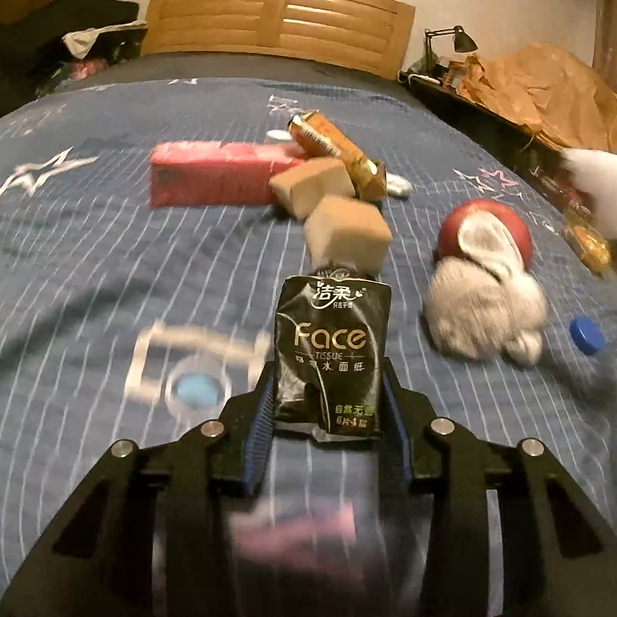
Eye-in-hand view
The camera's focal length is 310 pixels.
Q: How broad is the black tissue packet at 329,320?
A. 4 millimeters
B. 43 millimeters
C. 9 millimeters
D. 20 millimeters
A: B. 43 millimeters
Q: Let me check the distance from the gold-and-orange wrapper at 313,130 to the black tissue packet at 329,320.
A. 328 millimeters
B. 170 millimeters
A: B. 170 millimeters
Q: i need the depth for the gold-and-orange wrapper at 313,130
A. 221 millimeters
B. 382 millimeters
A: A. 221 millimeters
